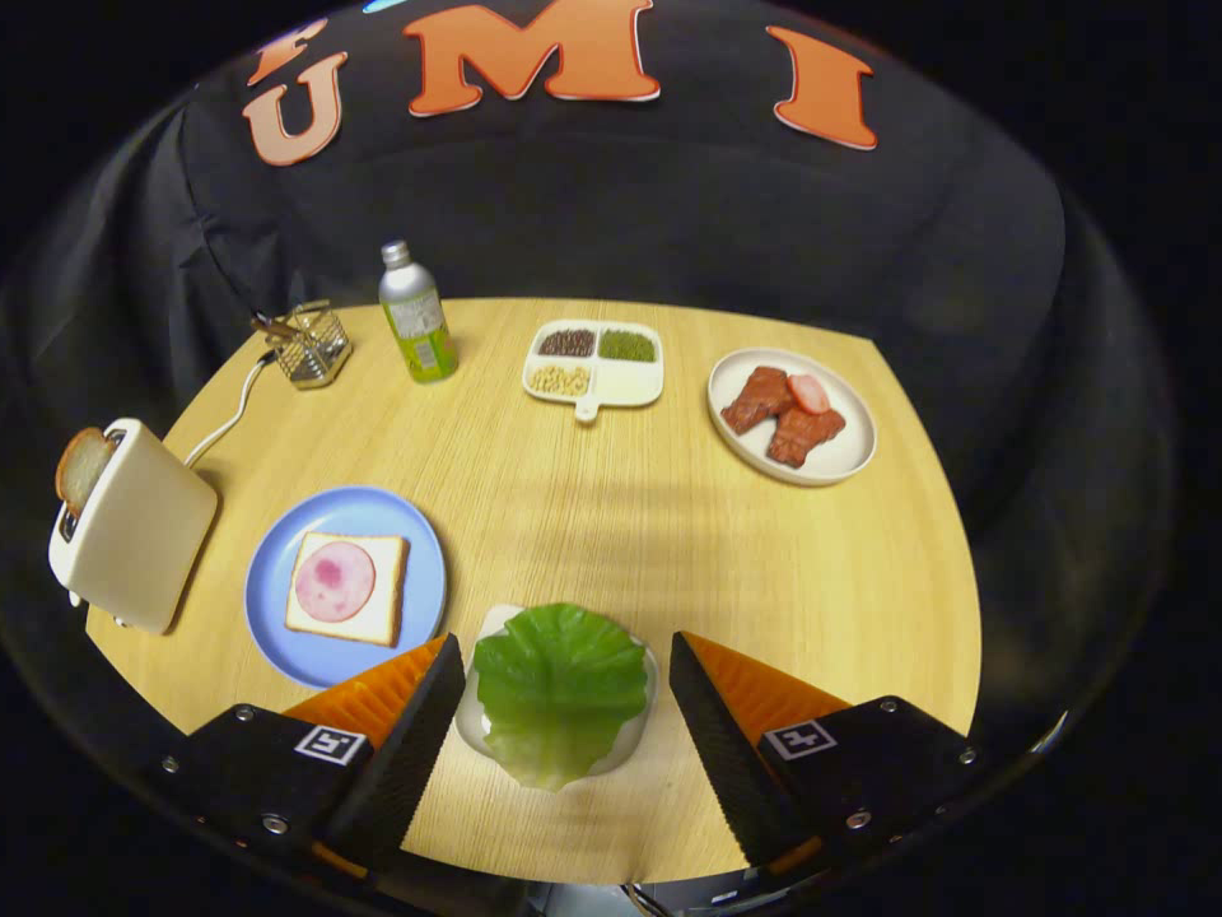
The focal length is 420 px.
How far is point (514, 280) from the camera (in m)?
0.643
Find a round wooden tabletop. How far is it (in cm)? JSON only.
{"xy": [633, 535], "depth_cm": 34.8}
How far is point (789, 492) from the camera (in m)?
0.355
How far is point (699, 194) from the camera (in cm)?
40.1
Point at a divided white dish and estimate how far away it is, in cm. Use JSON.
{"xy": [595, 363], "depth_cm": 47.2}
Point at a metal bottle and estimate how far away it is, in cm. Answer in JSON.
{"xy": [415, 313], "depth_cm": 39.7}
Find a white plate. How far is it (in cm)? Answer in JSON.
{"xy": [824, 465], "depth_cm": 36.9}
